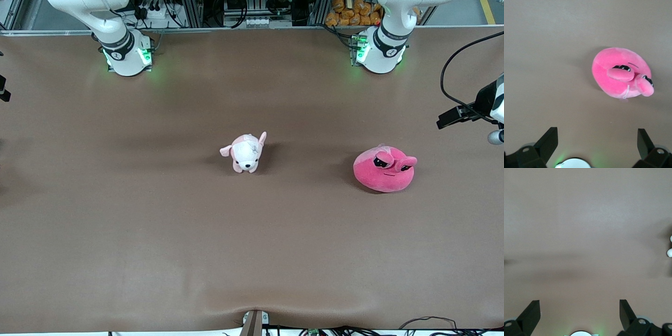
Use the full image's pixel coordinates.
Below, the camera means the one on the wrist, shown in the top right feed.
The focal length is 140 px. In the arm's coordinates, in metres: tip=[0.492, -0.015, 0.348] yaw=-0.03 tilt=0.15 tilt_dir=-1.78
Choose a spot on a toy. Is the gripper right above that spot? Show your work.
Toy: pixel (622, 74)
Spot straight below the gripper: (604, 87)
Offset right in the image: about 0.044 m
Offset up in the image: about 0.051 m
Image right, in the arm's axes = (cos(yaw), sin(yaw)) = (cos(-0.03), sin(-0.03)) = (1.000, -0.030)
Image up, in the arm's axes = (-sin(yaw), cos(yaw)) = (0.030, 1.000)
Move = offset right * image right + offset up * image up = 0.044 * (1.000, -0.030) + 0.051 * (0.030, 1.000) = (0.046, 0.050) m
Target = tip + move = (0.492, -0.015) + (0.046, 0.050) = (0.538, 0.035) m
Length of the move = sqrt(0.046^2 + 0.050^2) = 0.068 m
Lined up (within 0.02 m)? 0.068 >= 0.02, so no
